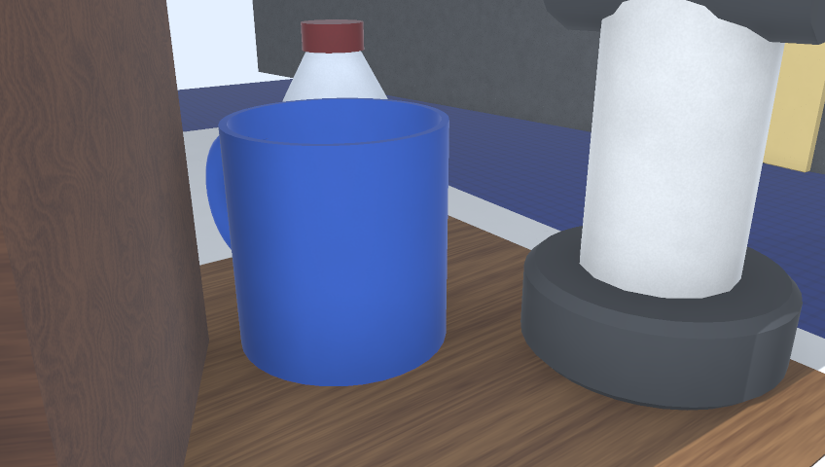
more distant: point (781,263) or the mug near (335,234) ... Point (781,263)
point (592,74) depth from viewpoint ... 130.6 inches
measured distance the mug near (335,234) to point (781,263) ... 77.7 inches
camera-to-point (285,99) distance ... 13.2 inches
point (158,80) z-depth ... 8.5 inches
